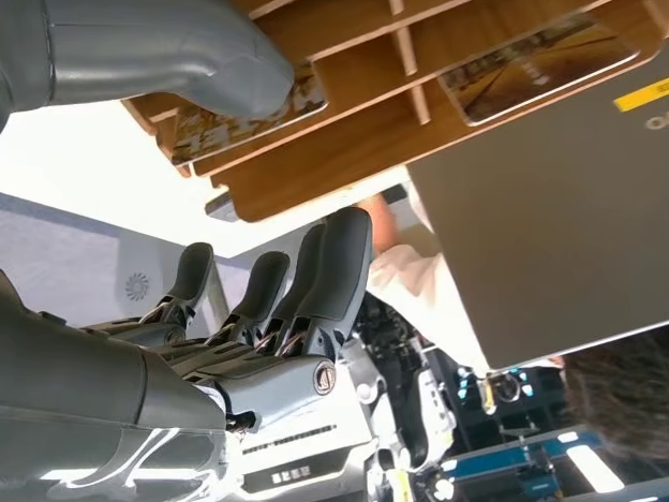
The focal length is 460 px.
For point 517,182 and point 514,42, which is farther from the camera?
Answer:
Point 517,182
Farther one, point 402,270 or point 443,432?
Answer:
Point 443,432
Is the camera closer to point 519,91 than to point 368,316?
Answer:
Yes
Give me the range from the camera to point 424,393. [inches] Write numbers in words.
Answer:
Eighty inches
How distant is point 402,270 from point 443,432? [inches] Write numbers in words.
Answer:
Fifty-three inches
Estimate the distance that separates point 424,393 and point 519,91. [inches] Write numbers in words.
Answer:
Seventy-nine inches
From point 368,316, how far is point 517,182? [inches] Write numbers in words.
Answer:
Seventy-three inches
